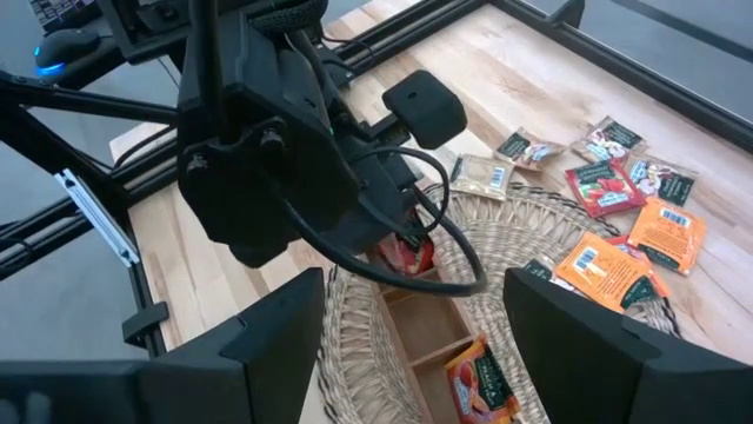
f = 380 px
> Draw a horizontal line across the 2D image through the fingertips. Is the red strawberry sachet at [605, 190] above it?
Yes.
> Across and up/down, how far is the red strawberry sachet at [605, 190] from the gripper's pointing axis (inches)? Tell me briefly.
Move 10.4 inches right and 3.1 inches down.
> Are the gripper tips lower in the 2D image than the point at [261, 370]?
No.
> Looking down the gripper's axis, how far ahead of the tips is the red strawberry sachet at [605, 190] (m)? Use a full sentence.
The along-axis distance from the fingertips to the red strawberry sachet at [605, 190] works out to 0.347 metres.
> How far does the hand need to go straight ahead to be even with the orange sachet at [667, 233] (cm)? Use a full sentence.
In the gripper's forward direction, the gap from the tips to the orange sachet at [667, 233] measures 29.0 centimetres.
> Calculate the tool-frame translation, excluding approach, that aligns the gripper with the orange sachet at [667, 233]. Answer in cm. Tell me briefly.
Go 31.0 centimetres right and 11.2 centimetres down.
